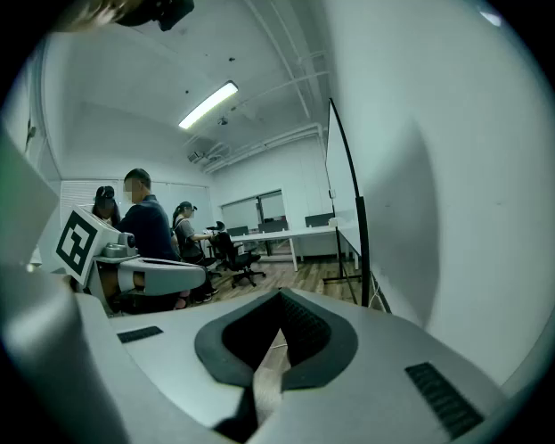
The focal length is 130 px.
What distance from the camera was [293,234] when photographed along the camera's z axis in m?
2.538

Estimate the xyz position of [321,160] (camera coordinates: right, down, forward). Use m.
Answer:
(0.973, -1.365, 2.770)

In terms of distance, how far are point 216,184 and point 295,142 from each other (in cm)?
272.0

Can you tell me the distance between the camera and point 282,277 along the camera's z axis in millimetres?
2435

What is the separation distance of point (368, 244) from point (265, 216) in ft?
10.275

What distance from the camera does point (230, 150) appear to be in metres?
3.194

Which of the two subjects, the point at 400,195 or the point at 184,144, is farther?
the point at 184,144

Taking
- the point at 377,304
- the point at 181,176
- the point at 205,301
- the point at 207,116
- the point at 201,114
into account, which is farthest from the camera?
the point at 181,176

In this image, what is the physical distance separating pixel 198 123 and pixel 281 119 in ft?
6.593

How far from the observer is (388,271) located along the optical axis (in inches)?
40.55

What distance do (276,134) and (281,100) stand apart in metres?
0.783

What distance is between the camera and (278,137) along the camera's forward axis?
8.872 feet

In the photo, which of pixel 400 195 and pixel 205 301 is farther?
pixel 205 301

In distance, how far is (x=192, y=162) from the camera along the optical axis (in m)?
3.386

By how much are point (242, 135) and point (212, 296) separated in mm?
3952

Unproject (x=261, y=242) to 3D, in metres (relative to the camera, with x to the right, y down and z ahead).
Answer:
(-0.471, 0.615, 3.905)

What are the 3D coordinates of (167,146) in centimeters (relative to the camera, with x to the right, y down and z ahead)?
(-289.0, -195.6, 265.9)

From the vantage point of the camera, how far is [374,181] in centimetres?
119.0

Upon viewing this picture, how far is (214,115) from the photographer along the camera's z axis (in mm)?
2310

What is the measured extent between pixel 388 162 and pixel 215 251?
147.75 inches

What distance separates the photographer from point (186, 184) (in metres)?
3.176

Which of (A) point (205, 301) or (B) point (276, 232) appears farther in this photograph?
(B) point (276, 232)

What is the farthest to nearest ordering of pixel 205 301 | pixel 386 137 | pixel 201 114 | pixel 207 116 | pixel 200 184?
pixel 200 184
pixel 207 116
pixel 205 301
pixel 201 114
pixel 386 137
